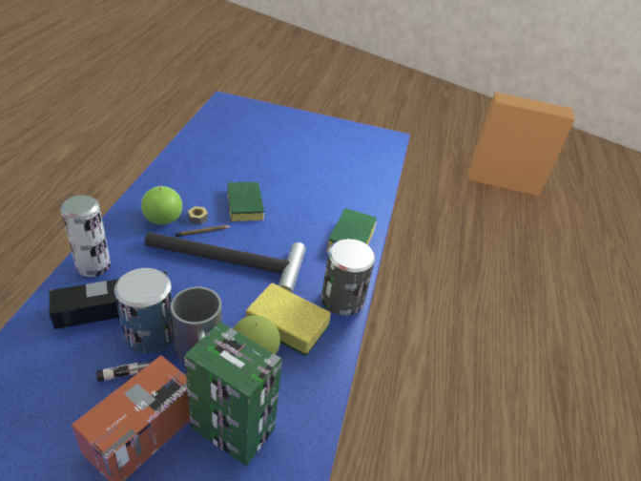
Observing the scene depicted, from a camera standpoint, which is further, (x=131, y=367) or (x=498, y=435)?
(x=498, y=435)

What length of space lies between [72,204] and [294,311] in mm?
371

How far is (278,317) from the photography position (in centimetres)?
83.1

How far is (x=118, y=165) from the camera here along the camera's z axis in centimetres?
264.9

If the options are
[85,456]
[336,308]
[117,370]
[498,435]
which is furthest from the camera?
[498,435]

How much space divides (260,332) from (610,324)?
194.2cm

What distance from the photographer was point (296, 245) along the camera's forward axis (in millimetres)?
970

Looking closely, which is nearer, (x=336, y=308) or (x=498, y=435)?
(x=336, y=308)

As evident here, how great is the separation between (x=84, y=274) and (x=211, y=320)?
283 millimetres

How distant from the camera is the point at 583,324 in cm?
219.4

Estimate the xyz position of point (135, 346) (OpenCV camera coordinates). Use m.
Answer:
(-0.265, 0.153, 0.785)

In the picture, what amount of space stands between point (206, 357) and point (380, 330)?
149.6cm

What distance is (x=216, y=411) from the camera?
64.9 centimetres

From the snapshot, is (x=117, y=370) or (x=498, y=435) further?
(x=498, y=435)

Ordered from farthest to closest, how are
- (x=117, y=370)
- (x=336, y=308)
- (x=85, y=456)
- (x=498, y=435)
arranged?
(x=498, y=435), (x=336, y=308), (x=117, y=370), (x=85, y=456)

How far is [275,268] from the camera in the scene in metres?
0.935

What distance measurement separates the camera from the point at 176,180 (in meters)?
1.117

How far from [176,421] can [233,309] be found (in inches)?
8.71

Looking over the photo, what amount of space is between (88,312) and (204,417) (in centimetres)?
26.7

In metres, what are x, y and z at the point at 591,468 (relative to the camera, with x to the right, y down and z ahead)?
(0.870, 0.730, 1.722)

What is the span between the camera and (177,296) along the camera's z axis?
0.763 metres

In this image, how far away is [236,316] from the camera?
869 mm

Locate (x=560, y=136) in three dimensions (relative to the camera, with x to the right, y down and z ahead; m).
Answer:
(1.169, -0.504, 2.623)
